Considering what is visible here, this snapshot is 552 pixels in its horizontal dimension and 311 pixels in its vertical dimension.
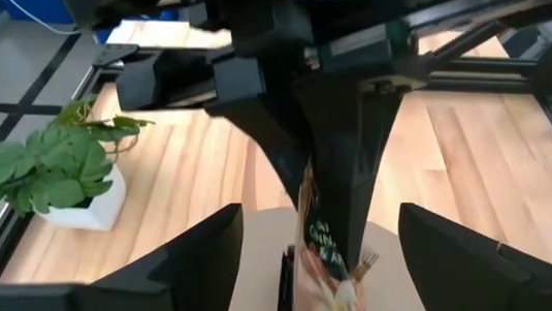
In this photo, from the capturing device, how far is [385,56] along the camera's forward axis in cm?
8.9

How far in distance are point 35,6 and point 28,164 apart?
2.41 meters

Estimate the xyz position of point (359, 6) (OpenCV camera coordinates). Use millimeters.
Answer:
(25, -44, 98)

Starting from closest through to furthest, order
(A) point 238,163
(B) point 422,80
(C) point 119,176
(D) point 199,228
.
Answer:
1. (D) point 199,228
2. (B) point 422,80
3. (C) point 119,176
4. (A) point 238,163

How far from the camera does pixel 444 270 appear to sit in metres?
0.08

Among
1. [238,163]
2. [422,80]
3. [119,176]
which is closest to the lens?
[422,80]

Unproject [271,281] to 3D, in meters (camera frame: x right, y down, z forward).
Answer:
(-0.004, 0.136, 0.358)

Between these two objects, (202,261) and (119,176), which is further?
(119,176)

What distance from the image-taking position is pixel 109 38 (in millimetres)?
634

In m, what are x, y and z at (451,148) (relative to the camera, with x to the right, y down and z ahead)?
(0.256, -0.011, 0.473)

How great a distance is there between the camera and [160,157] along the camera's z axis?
467 millimetres

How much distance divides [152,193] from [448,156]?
40.7 cm

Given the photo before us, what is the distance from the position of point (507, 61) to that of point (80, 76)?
80.45 inches

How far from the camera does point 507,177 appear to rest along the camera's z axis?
0.44 m

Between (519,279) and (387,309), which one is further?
(387,309)

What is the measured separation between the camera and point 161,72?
140 millimetres

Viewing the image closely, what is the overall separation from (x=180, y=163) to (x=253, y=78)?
1.212 ft

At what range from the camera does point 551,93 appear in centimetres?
52.3

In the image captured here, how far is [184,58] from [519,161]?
50.0 cm

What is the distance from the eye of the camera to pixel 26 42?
84.04 inches

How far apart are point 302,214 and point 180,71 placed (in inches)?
3.20

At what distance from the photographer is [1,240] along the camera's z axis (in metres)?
0.38

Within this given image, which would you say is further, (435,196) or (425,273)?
(435,196)
